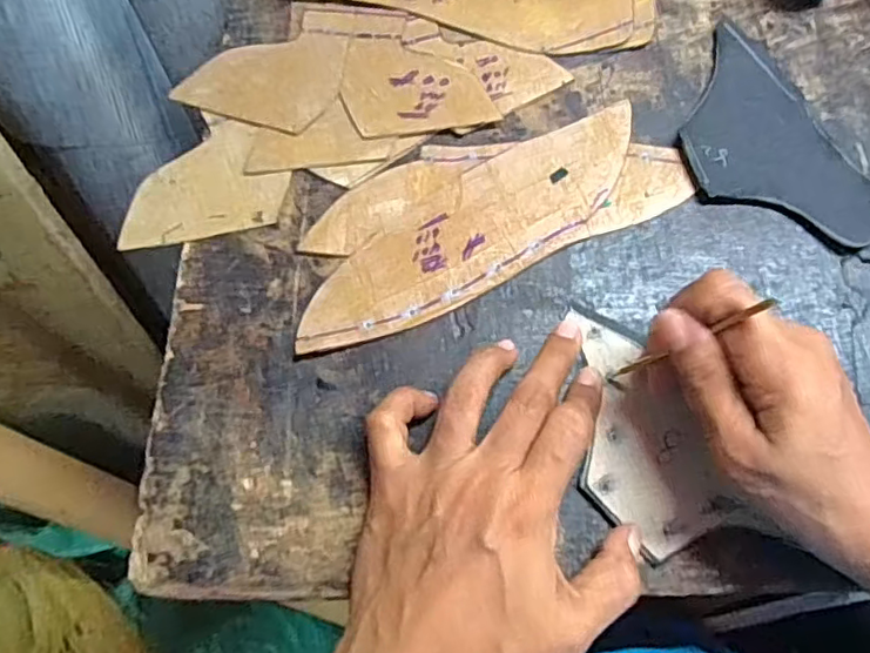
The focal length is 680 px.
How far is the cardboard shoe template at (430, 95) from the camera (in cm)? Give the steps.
Endpoints: (340, 98), (490, 98)
Real size ≈ 8.6 cm
Size in pixels = 490 − 340 = 150 px
Depth = focal length × real size ÷ size in pixels = 680 × 8.6 ÷ 150 = 39.0 cm
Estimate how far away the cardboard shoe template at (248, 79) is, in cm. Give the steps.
Endpoints: (194, 71), (335, 99)
Real size ≈ 8.1 cm
Size in pixels = √((335 − 194)² + (99 − 71)²) = 144 px
Depth = focal length × real size ÷ size in pixels = 680 × 8.1 ÷ 144 = 38.2 cm
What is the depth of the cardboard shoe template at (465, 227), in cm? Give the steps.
Endpoints: (295, 343), (630, 135)
Real size ≈ 20.5 cm
Size in pixels = √((630 − 295)² + (343 − 135)²) = 394 px
Depth = focal length × real size ÷ size in pixels = 680 × 20.5 ÷ 394 = 35.4 cm
